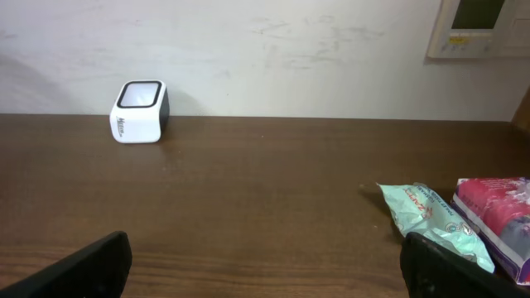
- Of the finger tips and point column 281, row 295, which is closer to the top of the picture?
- The finger tips are nearer the top of the picture than point column 281, row 295.
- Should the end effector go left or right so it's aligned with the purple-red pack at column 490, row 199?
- To grasp the purple-red pack at column 490, row 199, the jaws have to slide right.
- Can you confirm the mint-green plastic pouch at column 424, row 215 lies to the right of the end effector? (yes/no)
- Yes
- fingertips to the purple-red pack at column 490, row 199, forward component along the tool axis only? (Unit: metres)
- The purple-red pack at column 490, row 199 lies ahead of the gripper tips, along the gripper axis, by 0.176 metres.
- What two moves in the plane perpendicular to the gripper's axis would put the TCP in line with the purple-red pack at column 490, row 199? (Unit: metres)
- The alignment correction needed for the purple-red pack at column 490, row 199 in gripper coordinates is 0.253 metres to the right and 0.105 metres down.
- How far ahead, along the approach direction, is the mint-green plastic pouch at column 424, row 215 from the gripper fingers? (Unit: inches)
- The along-axis distance from the fingertips to the mint-green plastic pouch at column 424, row 215 works out to 6.7 inches.
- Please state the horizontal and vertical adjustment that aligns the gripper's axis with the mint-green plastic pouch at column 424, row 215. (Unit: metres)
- In the gripper's own frame, pointing the fingers straight at the mint-green plastic pouch at column 424, row 215 calls for a shift of 0.179 metres to the right and 0.121 metres down.
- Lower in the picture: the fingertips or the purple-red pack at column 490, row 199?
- The fingertips are lower in the picture.
